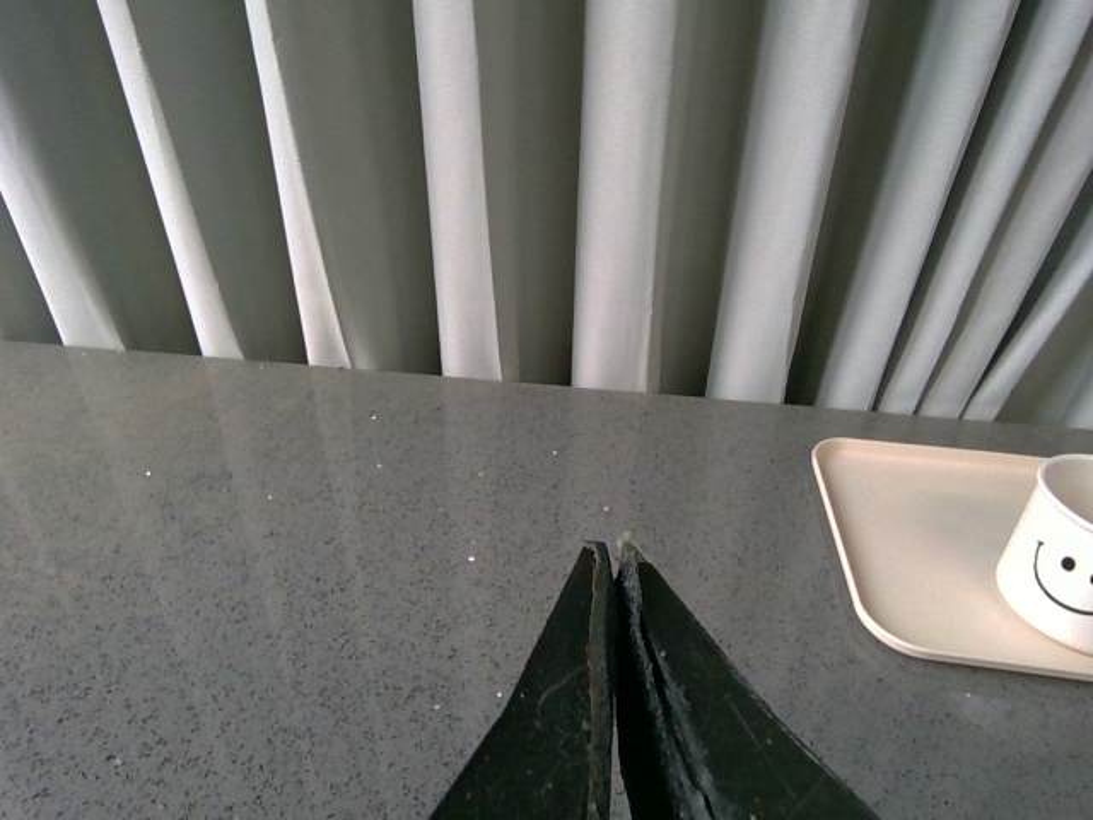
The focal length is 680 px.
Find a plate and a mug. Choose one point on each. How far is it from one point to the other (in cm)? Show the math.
Plate: at (924, 516), depth ≈ 49.9 cm
Mug: at (1046, 568), depth ≈ 38.9 cm
Offset in the image plane ≈ 1.7 cm
Depth offset = 49.9 − 38.9 = 11.0 cm
Total distance = √(offset in the image plane² + depth offset²) = √(1.7² + 11.0²) = 11.1 cm
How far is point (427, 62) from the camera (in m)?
0.51
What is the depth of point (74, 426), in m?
0.58
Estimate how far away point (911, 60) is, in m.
0.48
